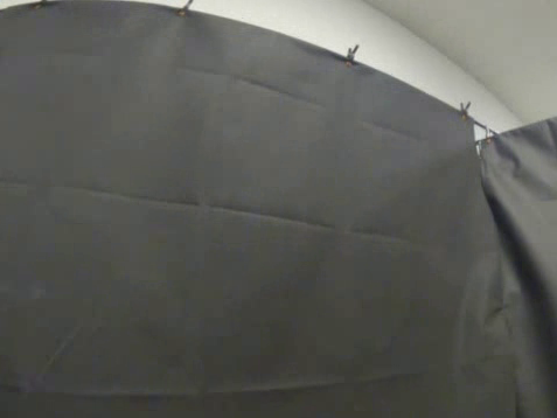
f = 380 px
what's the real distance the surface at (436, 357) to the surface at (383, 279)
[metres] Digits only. 0.29
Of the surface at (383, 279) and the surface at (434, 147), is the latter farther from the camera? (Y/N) Y
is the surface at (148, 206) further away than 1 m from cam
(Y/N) N
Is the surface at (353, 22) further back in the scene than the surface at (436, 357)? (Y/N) Y
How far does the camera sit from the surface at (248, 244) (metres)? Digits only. 0.78
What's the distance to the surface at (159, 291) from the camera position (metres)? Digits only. 0.67
